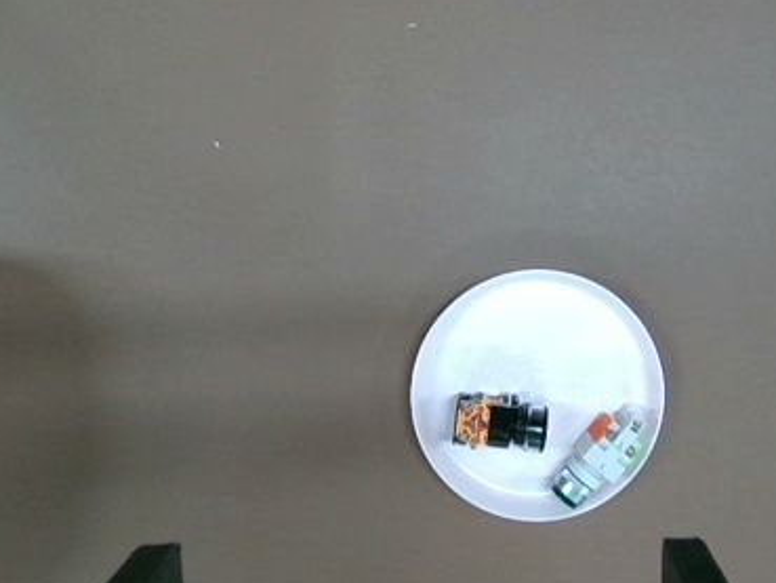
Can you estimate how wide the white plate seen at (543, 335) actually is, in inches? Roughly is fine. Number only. 7
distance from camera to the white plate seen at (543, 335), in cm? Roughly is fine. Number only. 60
